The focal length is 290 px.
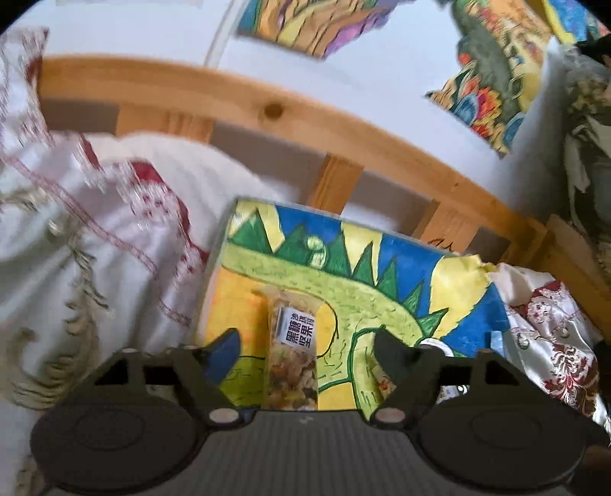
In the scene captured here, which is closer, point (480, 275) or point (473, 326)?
point (473, 326)

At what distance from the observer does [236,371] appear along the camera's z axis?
19.3 cm

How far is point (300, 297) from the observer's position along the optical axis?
0.254 meters

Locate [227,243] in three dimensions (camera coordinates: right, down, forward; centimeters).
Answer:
(-7.7, -2.0, 26.4)

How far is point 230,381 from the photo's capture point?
0.610 feet

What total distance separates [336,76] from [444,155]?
0.723ft

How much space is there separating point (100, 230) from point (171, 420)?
0.622ft

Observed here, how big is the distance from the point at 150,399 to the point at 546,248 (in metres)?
0.704

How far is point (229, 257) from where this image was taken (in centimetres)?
25.6

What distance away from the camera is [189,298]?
23.4 centimetres

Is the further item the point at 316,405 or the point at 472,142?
the point at 472,142

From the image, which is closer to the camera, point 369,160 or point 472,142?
point 369,160

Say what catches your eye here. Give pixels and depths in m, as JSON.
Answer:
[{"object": "nut bar", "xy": [293, 366], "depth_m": 0.182}, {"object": "grey-rimmed tray", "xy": [212, 267], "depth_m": 0.221}]

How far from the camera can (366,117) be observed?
0.350 meters

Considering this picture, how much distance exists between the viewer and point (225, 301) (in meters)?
0.226

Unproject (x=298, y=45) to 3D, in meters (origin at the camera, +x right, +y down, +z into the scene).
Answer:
(-0.012, -0.274, 0.276)

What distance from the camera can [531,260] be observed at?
477 mm

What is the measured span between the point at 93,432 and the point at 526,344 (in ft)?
1.410
